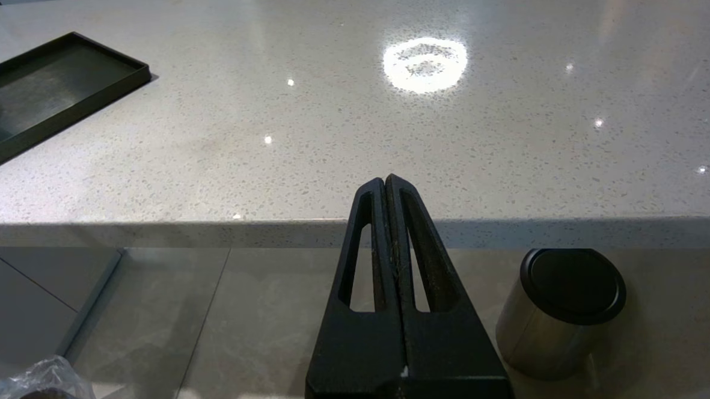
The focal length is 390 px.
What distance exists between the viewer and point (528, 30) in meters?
0.48

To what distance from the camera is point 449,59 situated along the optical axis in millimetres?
454

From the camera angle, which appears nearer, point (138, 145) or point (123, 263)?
point (138, 145)

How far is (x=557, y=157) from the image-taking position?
1.070 feet

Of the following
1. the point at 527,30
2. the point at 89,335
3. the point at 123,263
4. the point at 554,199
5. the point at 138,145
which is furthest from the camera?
the point at 123,263

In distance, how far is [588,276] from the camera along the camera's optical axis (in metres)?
0.80

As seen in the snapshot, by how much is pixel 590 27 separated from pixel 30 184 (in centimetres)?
64.7

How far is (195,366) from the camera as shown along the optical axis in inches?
42.16

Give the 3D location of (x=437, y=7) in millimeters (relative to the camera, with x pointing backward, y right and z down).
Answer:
(-553, 117, -273)

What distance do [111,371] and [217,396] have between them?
34.1 cm

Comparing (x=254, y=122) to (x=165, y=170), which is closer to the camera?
(x=165, y=170)

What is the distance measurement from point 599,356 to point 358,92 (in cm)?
93.2

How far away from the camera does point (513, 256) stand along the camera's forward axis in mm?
1177

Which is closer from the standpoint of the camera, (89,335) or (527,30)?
(527,30)

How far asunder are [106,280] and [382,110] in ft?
4.18

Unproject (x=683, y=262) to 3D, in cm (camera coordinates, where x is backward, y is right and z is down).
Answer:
(-70.4, 60.8, 11.7)

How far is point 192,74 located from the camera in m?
0.51

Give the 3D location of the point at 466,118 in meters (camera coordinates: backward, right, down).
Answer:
(-0.376, 0.108, -0.079)

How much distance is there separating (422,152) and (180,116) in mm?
281

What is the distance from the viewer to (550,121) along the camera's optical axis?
14.12 inches

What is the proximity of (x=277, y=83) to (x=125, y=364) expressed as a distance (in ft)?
3.45

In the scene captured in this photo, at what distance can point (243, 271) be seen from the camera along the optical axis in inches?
49.60

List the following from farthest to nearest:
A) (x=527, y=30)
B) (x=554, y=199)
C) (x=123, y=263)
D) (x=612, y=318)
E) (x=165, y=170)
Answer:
(x=123, y=263) > (x=612, y=318) > (x=527, y=30) > (x=165, y=170) > (x=554, y=199)
